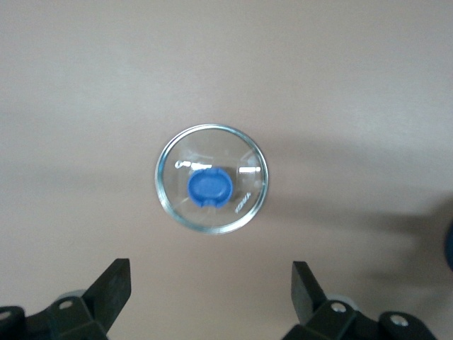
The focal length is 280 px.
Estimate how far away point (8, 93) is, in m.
0.41
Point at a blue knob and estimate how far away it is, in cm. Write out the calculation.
Location: (209, 185)
Endpoints: (187, 188), (233, 188)
Apparent size = 233 − 187 = 46 px
Actual size ≈ 6.2 cm
Depth = focal length × actual size / apparent size = 280 × 6.2 / 46 = 37.7 cm
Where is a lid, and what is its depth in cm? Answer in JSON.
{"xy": [211, 170], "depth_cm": 36.8}
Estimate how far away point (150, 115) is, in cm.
41.0
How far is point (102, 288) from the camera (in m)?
0.12
